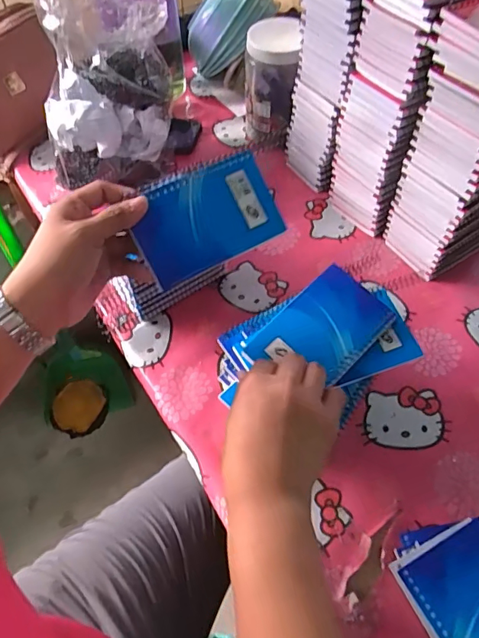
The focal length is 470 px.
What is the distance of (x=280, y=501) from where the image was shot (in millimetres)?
313

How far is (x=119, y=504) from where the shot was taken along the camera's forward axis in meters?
0.549

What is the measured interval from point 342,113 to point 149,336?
36.1cm

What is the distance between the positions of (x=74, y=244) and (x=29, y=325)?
0.224 ft

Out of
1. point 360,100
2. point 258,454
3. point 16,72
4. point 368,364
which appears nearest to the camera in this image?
point 258,454

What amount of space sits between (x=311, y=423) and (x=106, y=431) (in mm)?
1018

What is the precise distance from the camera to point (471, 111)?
0.446m

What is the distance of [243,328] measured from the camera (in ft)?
1.595

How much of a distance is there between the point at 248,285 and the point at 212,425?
0.193m

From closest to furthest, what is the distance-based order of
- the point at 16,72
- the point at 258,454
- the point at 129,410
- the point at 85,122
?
the point at 258,454 < the point at 85,122 < the point at 16,72 < the point at 129,410

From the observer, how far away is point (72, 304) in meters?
0.363

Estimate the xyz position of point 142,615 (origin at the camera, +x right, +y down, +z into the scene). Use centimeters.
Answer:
(-9.3, 28.4, 45.0)

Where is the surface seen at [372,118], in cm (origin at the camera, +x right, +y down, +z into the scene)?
(15.2, -23.0, 54.1)

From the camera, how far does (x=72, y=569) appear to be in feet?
1.542

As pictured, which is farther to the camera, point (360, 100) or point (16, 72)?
point (16, 72)

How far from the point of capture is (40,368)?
1.274 metres

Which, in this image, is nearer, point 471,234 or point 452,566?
point 452,566

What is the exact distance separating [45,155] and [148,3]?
0.289m

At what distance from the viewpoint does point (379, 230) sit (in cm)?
64.0

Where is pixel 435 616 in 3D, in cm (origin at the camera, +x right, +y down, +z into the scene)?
(14.8, 22.5, 35.7)

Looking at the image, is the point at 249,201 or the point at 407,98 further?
the point at 407,98

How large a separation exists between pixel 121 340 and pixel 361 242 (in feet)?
1.131

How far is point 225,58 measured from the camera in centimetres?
80.2
